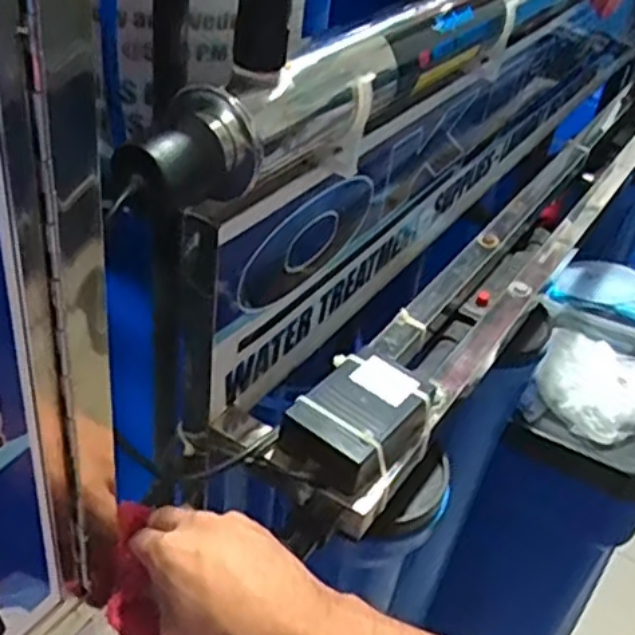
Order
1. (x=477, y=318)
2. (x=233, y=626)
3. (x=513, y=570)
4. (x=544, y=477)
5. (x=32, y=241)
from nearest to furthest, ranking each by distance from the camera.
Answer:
(x=32, y=241) < (x=233, y=626) < (x=477, y=318) < (x=544, y=477) < (x=513, y=570)

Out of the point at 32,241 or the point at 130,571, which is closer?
the point at 32,241

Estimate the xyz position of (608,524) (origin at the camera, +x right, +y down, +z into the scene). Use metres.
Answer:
(0.353, 0.252, 0.978)

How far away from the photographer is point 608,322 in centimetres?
104.4

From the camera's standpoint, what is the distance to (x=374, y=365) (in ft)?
1.784

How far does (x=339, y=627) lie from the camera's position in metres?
0.386

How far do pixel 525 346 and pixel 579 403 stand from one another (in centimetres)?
22.1

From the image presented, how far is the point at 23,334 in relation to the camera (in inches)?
11.91

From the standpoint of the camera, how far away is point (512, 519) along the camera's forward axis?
101.2 cm

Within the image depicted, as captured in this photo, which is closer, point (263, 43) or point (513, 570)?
point (263, 43)

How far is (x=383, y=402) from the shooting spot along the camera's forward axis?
524mm

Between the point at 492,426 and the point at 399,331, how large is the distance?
25.5cm

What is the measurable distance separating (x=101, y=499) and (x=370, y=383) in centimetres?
19.4

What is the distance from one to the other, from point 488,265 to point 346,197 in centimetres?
26.2

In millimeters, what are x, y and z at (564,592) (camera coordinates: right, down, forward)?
(328, 366, 1066)

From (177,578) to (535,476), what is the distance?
0.648 metres

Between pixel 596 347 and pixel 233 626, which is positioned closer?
pixel 233 626

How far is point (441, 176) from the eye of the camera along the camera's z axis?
0.764 metres

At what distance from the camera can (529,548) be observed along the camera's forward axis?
1.038 meters

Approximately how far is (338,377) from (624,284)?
2.227 ft

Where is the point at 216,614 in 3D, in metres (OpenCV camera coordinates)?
(-0.051, 0.149, 0.393)

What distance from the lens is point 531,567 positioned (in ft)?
3.452

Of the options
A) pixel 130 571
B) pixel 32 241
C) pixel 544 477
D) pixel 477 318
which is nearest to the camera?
pixel 32 241
